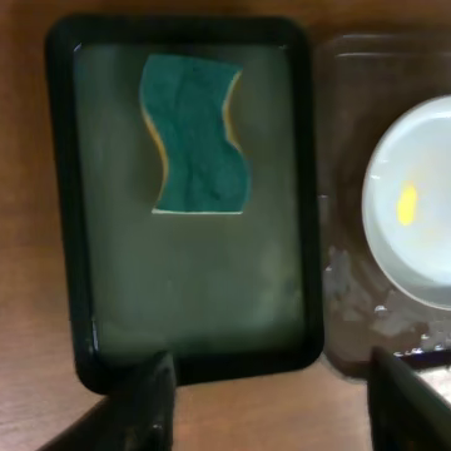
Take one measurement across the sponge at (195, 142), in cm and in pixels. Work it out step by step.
Physical span ≈ 11.6 cm
Endpoints: (188, 56), (201, 213)
Span in pixels = sqrt((201 - 188)^2 + (213 - 56)^2) = 158 px
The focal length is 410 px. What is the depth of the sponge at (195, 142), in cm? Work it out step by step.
Depth = focal length * physical span / span in pixels = 410 * 11.6 / 158 = 30.1 cm
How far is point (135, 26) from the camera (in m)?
0.29
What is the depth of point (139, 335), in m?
0.33
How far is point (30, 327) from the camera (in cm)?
31.5
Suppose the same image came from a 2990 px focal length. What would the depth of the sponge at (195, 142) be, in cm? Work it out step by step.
Depth = focal length * physical span / span in pixels = 2990 * 11.6 / 158 = 219.5 cm
